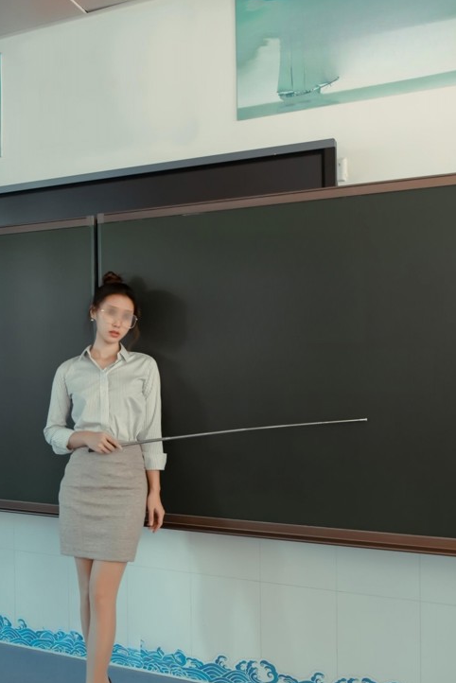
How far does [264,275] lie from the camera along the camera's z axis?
210 cm

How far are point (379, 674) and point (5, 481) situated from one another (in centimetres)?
166

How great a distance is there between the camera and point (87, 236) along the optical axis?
2.35 m

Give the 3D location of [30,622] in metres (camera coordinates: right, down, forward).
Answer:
(-0.94, 1.34, 2.78)

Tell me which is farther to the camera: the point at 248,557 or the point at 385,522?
the point at 248,557

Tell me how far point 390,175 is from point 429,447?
103cm

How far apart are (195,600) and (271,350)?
117cm

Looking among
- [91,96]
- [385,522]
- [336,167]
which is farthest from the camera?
[91,96]

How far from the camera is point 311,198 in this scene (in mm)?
2050

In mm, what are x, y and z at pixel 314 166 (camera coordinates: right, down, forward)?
(332, -671, 2305)

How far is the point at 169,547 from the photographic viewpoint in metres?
2.53

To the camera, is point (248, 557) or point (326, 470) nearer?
point (326, 470)

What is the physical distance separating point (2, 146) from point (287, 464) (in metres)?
2.06

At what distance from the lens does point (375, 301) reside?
1.96m

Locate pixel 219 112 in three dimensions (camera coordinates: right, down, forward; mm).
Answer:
(-38, -956, 2495)

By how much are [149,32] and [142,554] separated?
228 centimetres

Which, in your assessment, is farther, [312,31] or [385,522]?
[312,31]

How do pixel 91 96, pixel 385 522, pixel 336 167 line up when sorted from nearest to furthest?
pixel 385 522, pixel 336 167, pixel 91 96

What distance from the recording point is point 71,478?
207cm

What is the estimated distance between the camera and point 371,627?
2237 mm

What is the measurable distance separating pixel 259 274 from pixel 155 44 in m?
1.23

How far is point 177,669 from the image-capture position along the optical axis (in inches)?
98.6

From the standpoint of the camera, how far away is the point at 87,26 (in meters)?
2.72
